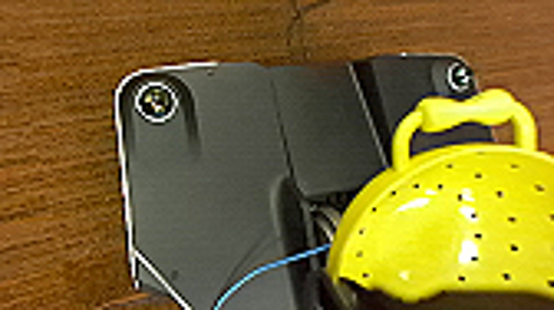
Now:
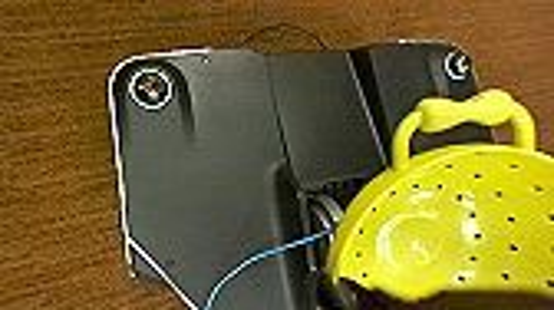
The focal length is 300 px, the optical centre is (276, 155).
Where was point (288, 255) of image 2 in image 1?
[292, 268]
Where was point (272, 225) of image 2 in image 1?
[275, 238]
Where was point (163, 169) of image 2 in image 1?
[168, 182]
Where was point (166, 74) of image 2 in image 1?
[172, 87]
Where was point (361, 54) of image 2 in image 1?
[364, 67]
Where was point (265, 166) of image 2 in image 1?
[269, 178]
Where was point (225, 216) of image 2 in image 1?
[230, 228]
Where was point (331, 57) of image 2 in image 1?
[334, 69]
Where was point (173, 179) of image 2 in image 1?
[178, 192]
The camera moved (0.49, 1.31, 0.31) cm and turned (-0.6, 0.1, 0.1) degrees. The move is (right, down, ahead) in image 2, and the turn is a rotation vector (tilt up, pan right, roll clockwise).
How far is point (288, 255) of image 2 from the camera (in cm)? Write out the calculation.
Same point in image 1: (292, 268)
Lens distortion: small
Without the rotation = (292, 268) rotated by (0.6, -0.1, -0.1) degrees = (292, 264)
Parallax in y = 264 - 255 = 9 px, too small to triangulate
Depth ≈ 40.4 cm
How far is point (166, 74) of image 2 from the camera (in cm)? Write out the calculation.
Same point in image 1: (172, 87)
Lens distortion: small
Without the rotation = (172, 87) rotated by (0.6, -0.1, -0.1) degrees = (171, 84)
Parallax in y = 84 - 74 = 10 px
Pixels from centre = 84 - 155 = -71 px
Depth = (focal length * move down - pixels from centre * move ahead) / parallax = (300 * 1.31 - (-71) * 0.31) / 10 = (393 - (-22.01)) / 10 = 415.01 / 10 = 41.5 cm
